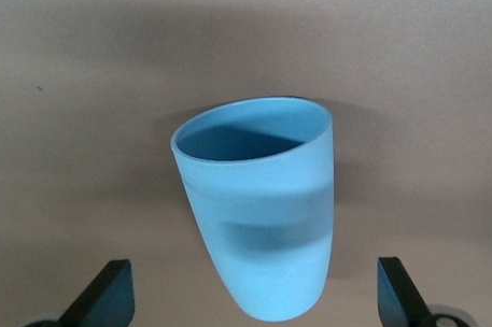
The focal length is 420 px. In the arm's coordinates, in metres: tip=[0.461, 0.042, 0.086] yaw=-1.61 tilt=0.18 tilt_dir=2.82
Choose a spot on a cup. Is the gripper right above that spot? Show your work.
Cup: pixel (270, 237)
Where the gripper would land: (263, 221)
Error right in the picture: about 0.002 m
Error up in the picture: about -0.009 m
Picture right, in the arm's axes = (cos(yaw), sin(yaw)) = (cos(-1.61), sin(-1.61)) = (-0.039, -0.999)
Picture up, in the arm's axes = (-sin(yaw), cos(yaw)) = (0.999, -0.039)
Move = error right * picture right + error up * picture up = 0.002 * (-0.039, -0.999) + (-0.009) * (0.999, -0.039) = (-0.009, -0.002) m
New position = tip + move = (0.461, 0.042) + (-0.009, -0.002) = (0.452, 0.040) m
Length of the move = sqrt((-0.009)^2 + (-0.002)^2) = 0.009 m
Lined up (within 0.02 m)? 0.009 < 0.02, so yes
